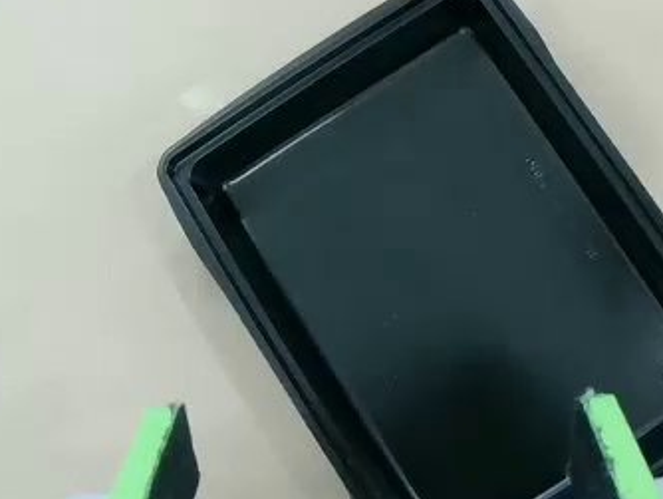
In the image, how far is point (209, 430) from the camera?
0.885 ft

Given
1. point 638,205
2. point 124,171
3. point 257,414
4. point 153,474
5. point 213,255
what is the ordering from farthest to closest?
point 124,171
point 257,414
point 213,255
point 638,205
point 153,474

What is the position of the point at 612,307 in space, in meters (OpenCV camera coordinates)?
(0.100, 0.022, 0.243)

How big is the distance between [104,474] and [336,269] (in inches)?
5.06

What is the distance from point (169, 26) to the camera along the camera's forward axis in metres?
0.290

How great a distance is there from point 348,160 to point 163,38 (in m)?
0.098

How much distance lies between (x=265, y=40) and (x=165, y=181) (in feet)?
0.249

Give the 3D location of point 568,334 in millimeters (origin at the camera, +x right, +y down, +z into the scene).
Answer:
(84, 31, 245)

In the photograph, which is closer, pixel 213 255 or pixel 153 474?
pixel 153 474

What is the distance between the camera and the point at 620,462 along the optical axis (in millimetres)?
110

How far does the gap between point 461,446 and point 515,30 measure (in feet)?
0.482

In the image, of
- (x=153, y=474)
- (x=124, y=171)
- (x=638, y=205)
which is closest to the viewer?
(x=153, y=474)

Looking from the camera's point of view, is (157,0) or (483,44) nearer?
(483,44)

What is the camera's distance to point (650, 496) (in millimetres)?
100

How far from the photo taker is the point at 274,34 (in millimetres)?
281

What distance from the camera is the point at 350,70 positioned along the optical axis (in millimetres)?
252

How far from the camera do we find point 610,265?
0.802 ft

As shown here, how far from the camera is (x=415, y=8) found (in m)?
0.241

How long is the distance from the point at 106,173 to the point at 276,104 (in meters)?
0.087

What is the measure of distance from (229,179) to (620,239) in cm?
14.6

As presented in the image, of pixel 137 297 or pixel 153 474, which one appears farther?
pixel 137 297

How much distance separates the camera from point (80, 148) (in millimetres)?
292

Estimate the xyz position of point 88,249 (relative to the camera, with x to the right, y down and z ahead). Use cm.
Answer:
(-10.1, 0.1, 28.7)
